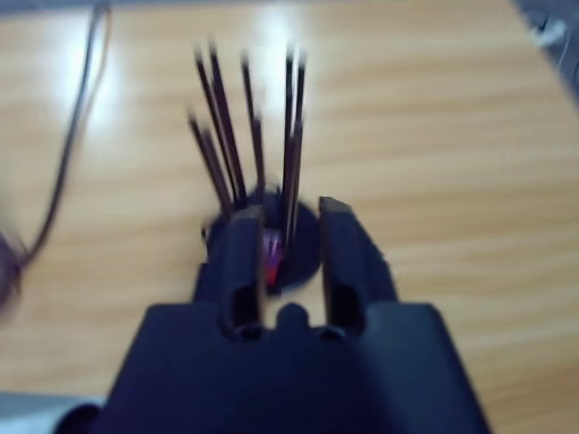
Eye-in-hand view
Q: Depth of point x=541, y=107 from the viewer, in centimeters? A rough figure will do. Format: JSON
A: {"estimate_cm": 40}
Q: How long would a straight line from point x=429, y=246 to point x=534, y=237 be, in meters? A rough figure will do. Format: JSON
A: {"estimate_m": 0.11}
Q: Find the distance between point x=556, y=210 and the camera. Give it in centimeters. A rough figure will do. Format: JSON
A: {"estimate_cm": 34}
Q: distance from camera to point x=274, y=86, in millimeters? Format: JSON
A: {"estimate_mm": 401}
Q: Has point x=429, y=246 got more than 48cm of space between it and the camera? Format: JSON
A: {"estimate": false}
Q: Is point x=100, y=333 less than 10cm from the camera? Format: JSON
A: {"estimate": false}
